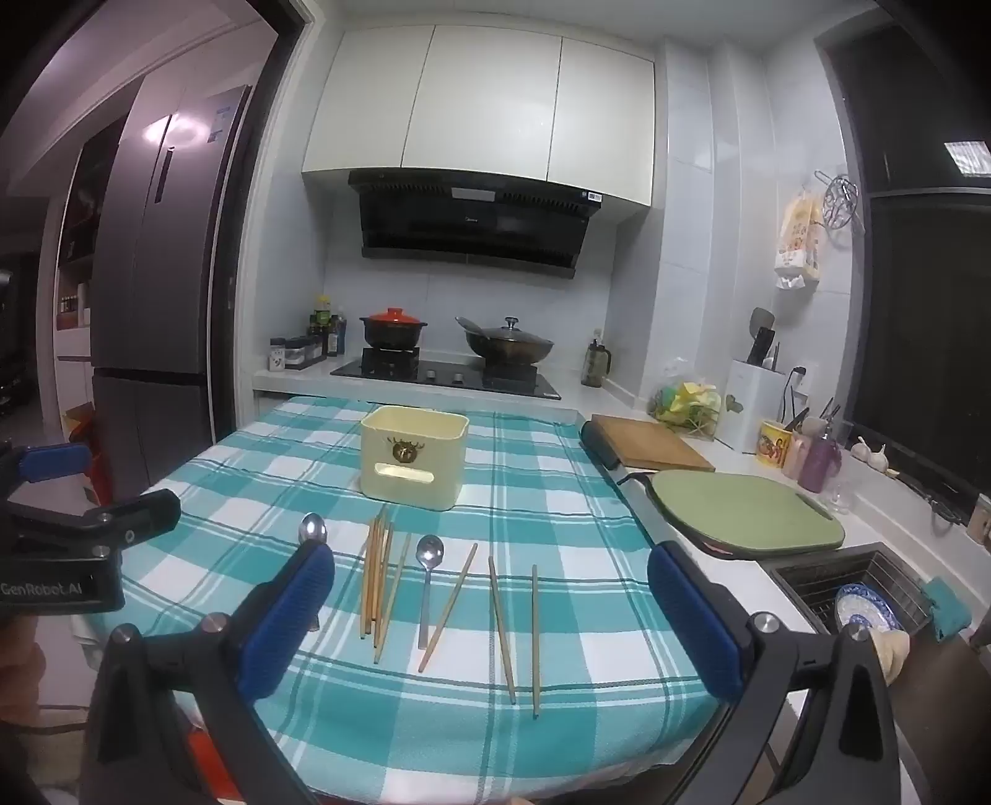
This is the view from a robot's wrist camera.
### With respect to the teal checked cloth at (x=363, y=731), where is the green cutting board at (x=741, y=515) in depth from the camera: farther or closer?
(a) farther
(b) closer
(a)

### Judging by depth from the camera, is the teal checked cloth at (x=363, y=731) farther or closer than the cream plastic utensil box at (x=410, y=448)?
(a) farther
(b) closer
(b)

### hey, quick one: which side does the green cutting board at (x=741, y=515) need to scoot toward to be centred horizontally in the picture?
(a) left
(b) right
(a)

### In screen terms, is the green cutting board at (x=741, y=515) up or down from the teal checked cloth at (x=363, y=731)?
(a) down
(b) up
(b)

